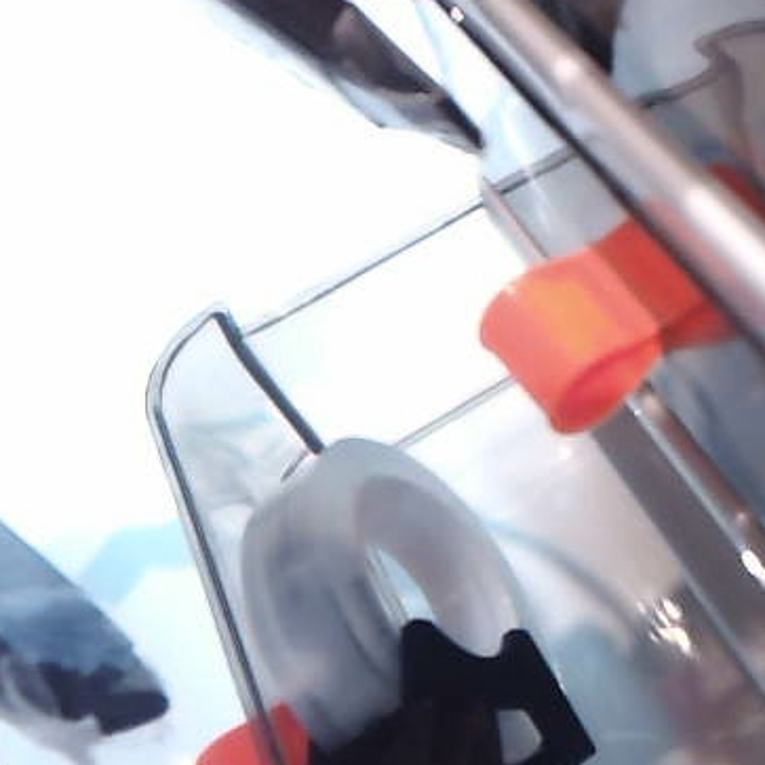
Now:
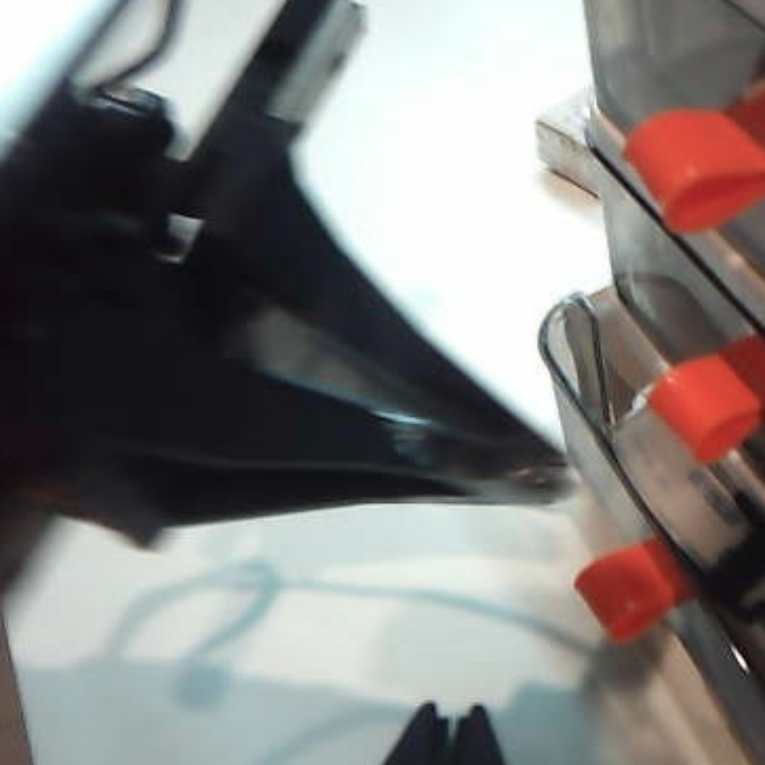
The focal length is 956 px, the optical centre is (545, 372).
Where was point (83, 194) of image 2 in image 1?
out of view
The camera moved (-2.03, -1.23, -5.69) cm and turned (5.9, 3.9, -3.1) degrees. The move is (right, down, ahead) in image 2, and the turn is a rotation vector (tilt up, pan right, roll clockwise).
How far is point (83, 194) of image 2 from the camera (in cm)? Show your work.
Same point in image 1: out of view, so can't triangulate
Estimated depth ≈ 16.5 cm
